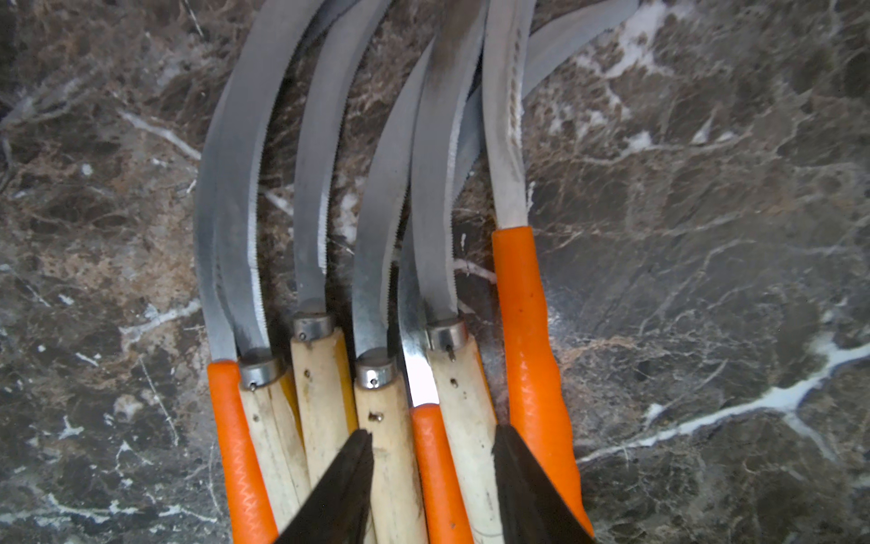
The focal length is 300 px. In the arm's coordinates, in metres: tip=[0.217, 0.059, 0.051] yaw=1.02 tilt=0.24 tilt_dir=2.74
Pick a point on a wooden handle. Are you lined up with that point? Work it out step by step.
Wooden handle: at (463, 391)
Spot straight below the gripper: (437, 395)
Error right in the image ≈ 0.010 m
Error up in the image ≈ 0.003 m
Image right, in the arm's axes = (cos(yaw), sin(yaw)) = (cos(1.02), sin(1.02)) = (0.523, 0.852)
Image up, in the arm's axes = (-sin(yaw), cos(yaw)) = (-0.852, 0.523)
Move = error right × image right + error up × image up = 0.010 × (0.523, 0.852) + 0.003 × (-0.852, 0.523) = (0.003, 0.010) m
Target = tip + move = (0.217, 0.059) + (0.003, 0.010) = (0.220, 0.069) m
Length of the move = √(0.003² + 0.010²) = 0.010 m
Lined up (within 0.02 m)? 0.010 < 0.02, so yes
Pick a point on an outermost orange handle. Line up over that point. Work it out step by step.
Outermost orange handle: at (539, 410)
Spot straight below the gripper: (437, 395)
Error right in the image ≈ 0.042 m
Error up in the image ≈ -0.008 m
Image right, in the arm's axes = (cos(yaw), sin(yaw)) = (cos(1.02), sin(1.02)) = (0.523, 0.852)
Image up, in the arm's axes = (-sin(yaw), cos(yaw)) = (-0.852, 0.523)
Move = error right × image right + error up × image up = 0.042 × (0.523, 0.852) + (-0.008) × (-0.852, 0.523) = (0.029, 0.032) m
Target = tip + move = (0.217, 0.059) + (0.029, 0.032) = (0.246, 0.091) m
Length of the move = √(0.029² + 0.032²) = 0.043 m
Already lined up (within 0.02 m)? 0.043 ≥ 0.02, so no
